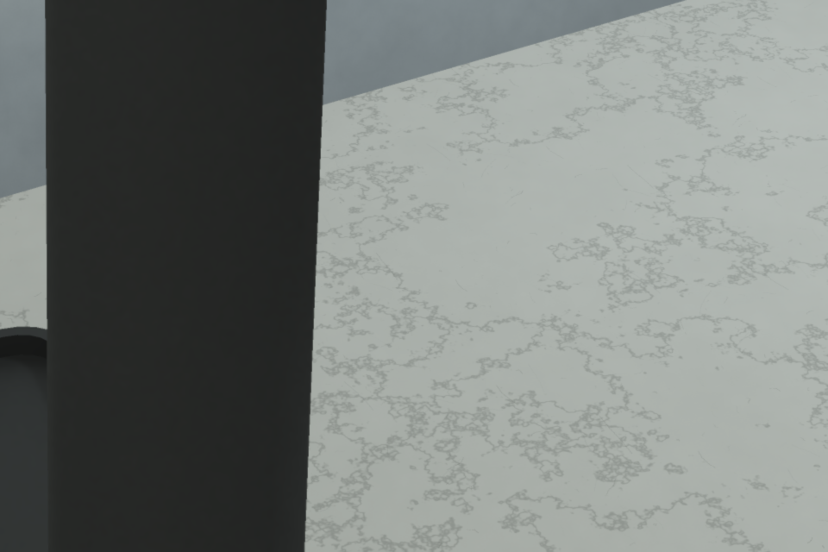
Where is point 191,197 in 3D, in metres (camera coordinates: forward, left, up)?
(0.327, 0.044, 0.015)

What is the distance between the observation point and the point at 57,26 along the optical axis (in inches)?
12.99

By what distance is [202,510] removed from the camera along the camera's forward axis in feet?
1.135

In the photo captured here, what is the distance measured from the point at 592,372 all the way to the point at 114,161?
53.4cm

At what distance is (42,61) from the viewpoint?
1155 millimetres

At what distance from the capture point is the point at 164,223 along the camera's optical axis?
0.327m

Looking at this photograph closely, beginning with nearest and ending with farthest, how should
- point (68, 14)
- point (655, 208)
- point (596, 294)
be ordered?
point (68, 14)
point (596, 294)
point (655, 208)

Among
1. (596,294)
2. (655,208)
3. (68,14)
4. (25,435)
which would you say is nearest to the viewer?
(68,14)

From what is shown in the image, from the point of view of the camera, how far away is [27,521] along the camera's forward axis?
724 millimetres

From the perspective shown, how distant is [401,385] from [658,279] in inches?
6.84

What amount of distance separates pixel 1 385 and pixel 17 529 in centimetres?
11.1

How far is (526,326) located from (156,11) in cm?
56.9

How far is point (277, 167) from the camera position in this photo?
33.4cm

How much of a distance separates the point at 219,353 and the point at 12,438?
18.31 inches

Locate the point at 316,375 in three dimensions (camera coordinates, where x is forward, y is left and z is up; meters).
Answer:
(0.829, 0.049, -0.049)

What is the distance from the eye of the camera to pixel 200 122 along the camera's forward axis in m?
0.323

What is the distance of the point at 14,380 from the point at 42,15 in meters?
0.402

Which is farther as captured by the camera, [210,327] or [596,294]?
[596,294]

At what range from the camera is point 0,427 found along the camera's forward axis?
2.564 ft

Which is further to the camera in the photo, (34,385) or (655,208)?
(655,208)

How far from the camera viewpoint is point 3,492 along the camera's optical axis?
0.740 m

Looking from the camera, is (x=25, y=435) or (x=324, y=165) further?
(x=324, y=165)

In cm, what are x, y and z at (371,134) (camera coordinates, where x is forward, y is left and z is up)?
(106.0, 2.7, 9.0)
